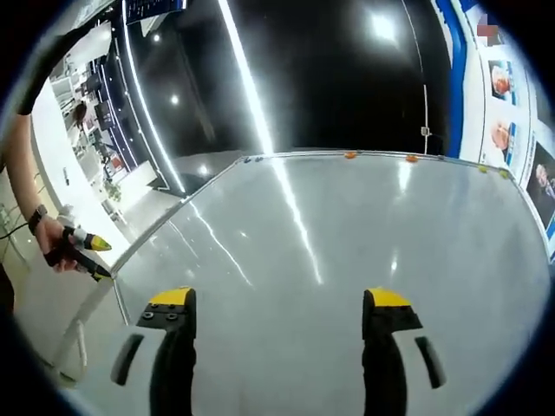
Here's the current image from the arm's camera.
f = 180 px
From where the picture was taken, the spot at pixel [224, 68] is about 181.6 cm away.
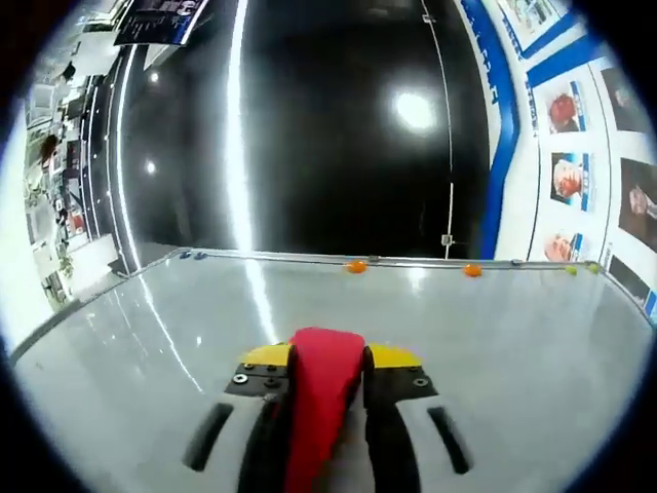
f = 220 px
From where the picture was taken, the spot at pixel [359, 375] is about 9.6 cm away.
